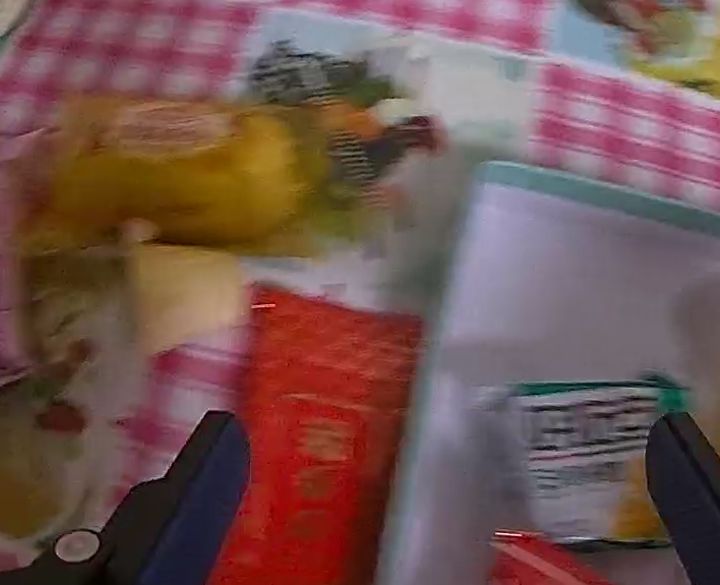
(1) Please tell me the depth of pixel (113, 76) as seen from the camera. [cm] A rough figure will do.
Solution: 24 cm
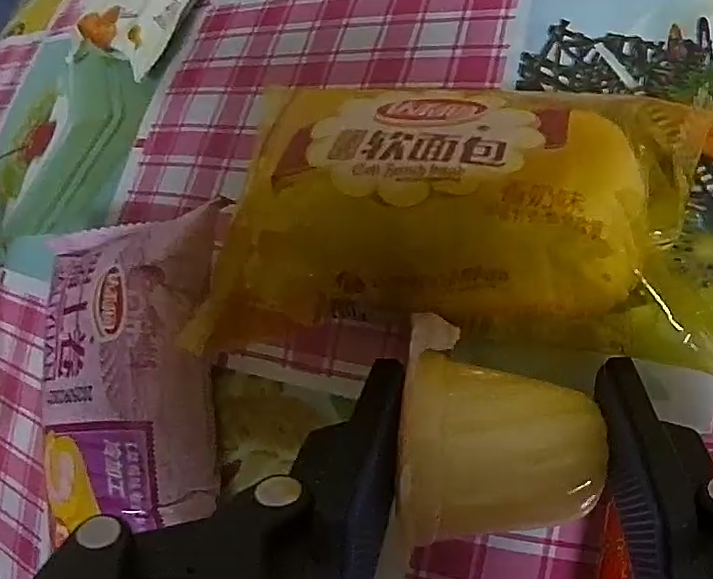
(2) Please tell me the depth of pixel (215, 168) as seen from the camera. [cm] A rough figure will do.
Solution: 18 cm
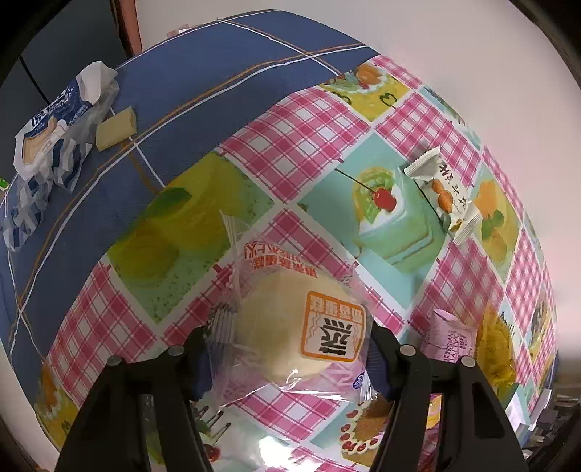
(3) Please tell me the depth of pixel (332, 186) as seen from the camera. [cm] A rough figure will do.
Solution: 15 cm
